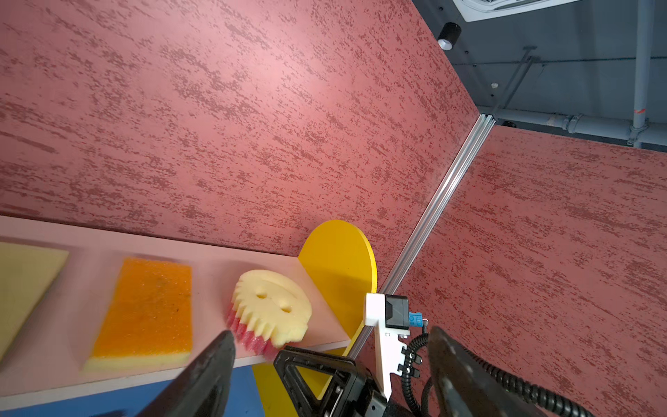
Input: What lateral offset separates the orange sponge at (147, 307) from the gripper's fingertips (centimetres)?
Output: 17 left
Input: At what distance from the camera does the orange sponge at (147, 307) appear (centimetres)? Leave out the unit.
Output: 22
